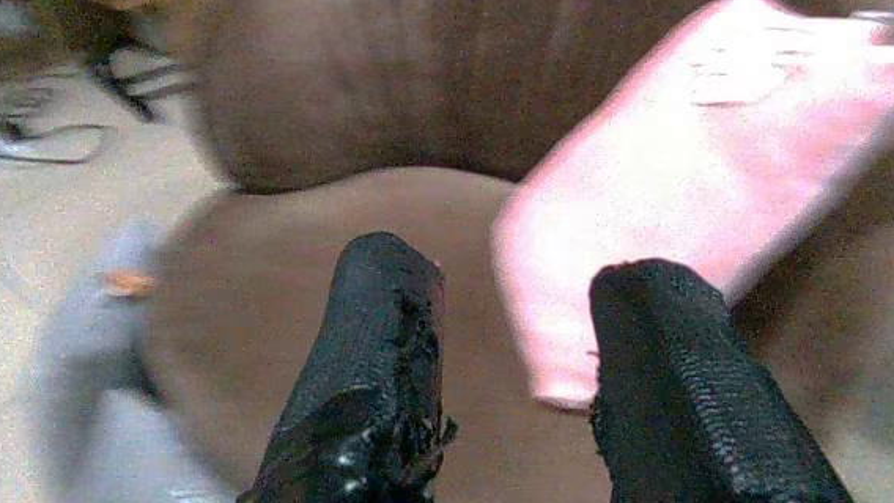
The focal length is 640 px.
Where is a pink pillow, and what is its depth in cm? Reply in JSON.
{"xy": [746, 123], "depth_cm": 47.0}
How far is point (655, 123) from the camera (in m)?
0.539
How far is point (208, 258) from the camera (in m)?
0.754
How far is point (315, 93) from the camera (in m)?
0.837
